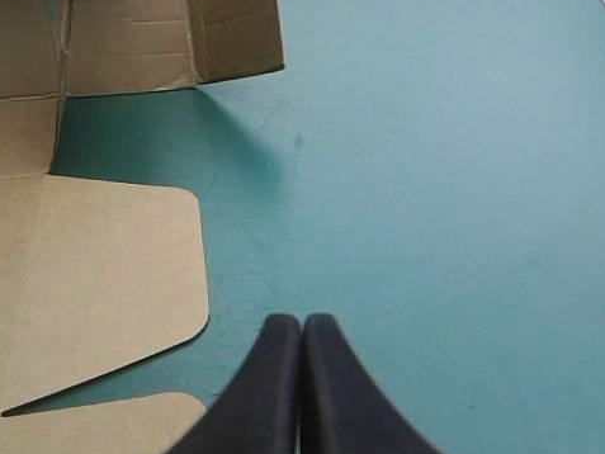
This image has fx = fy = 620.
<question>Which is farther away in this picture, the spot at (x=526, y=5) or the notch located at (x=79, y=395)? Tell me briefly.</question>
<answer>The spot at (x=526, y=5), it's more distant.</answer>
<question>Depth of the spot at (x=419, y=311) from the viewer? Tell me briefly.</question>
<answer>It's 34.5 cm away.</answer>
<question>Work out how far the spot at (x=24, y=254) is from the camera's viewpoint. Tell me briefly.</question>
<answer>The depth is 36.1 cm.</answer>
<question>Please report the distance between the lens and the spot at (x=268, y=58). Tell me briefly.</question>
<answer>Looks like 44.6 cm.</answer>
